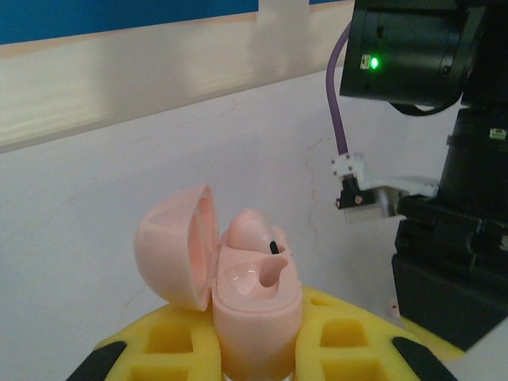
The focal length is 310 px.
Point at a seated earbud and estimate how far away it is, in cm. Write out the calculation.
Location: (249, 232)
Edge pixels: (229, 226), (273, 233)
Apparent size = √((273 - 229)² + (233 - 226)²) = 45 px
Real size ≈ 1.3 cm
Distance = focal length · real size / apparent size = 310 · 1.3 / 45 = 9.0 cm
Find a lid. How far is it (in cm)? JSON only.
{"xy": [177, 236], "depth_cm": 6.4}
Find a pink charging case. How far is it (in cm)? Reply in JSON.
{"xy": [252, 283], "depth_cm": 7.5}
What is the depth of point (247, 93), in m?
0.596
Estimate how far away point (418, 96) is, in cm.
17.0
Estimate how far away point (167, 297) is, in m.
0.066
